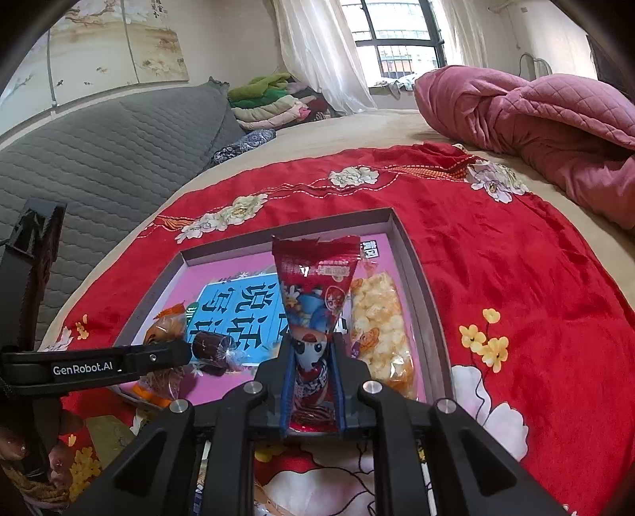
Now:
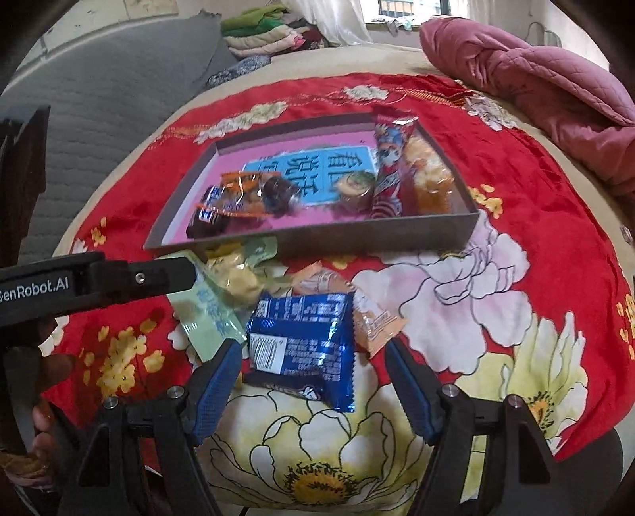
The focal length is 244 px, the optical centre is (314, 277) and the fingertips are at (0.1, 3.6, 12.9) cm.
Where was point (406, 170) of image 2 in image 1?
[346, 351]
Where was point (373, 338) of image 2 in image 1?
out of view
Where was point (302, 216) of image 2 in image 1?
[236, 380]
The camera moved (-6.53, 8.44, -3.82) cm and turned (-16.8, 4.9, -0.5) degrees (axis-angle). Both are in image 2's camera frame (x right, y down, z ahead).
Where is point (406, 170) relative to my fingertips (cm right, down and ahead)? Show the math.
Match in image 1: (346, 351)
Lens distortion: too large to triangulate
Depth by eye ≈ 16.8 cm
Right of the camera ≈ 7.2 cm
Down from the camera ≈ -8.4 cm
Offset = (right, down, depth) - fingertips = (7.2, -8.4, 16.8) - (0.1, 3.6, 12.9) = (7.1, -12.0, 3.9) cm
Between the fingers? no
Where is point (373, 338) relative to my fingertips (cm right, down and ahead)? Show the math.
Match in image 1: out of view, so can't triangulate
Depth by eye ≈ 13.6 cm
Right of the camera = (x - centre x) · depth / focal length = (373 - 314) · 13.6 / 244 = 3.3 cm
Down from the camera = (y - centre y) · depth / focal length = (338 - 277) · 13.6 / 244 = 3.4 cm
Offset = (right, down, depth) - fingertips = (3.3, 3.4, 13.6) - (0.1, 3.6, 12.9) = (3.2, -0.2, 0.7) cm
Between the fingers? maybe
